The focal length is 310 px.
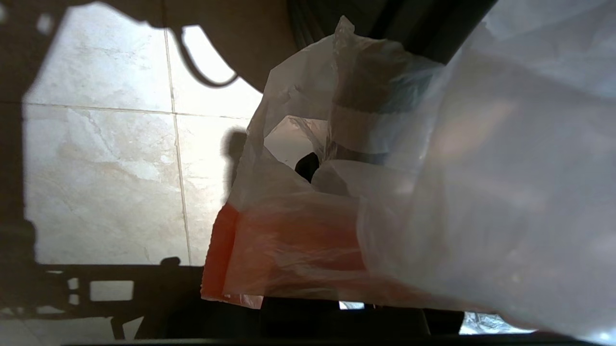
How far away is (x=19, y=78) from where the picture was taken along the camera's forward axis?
1.049ft

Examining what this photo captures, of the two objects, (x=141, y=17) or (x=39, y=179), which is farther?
(x=39, y=179)

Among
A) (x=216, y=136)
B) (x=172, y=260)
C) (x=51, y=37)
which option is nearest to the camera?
(x=51, y=37)

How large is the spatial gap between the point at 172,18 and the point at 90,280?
1.583ft

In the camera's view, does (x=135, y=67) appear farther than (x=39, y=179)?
No

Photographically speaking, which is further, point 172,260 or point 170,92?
point 172,260

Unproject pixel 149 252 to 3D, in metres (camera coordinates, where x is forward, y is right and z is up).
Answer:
(0.519, -0.262, -0.126)

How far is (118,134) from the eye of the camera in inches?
14.69

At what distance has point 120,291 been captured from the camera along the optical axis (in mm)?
580

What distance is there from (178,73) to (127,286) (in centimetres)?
43.5

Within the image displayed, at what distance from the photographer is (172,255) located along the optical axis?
532 millimetres

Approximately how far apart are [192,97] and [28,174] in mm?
239

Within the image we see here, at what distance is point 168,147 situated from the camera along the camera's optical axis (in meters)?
0.393

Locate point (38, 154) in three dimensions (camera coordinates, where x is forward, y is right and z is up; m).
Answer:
(0.376, -0.324, 0.026)

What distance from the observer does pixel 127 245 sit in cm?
50.1

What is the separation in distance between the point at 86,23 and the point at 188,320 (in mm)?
479

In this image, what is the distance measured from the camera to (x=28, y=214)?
43.3 centimetres

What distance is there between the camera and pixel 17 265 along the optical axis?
1.619 ft

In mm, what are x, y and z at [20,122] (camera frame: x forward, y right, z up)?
(348, -320, 60)

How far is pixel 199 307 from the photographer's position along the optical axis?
22.37 inches

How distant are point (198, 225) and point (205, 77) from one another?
24.4cm

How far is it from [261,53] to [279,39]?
0.081ft

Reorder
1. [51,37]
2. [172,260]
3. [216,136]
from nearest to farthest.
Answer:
[51,37] → [216,136] → [172,260]
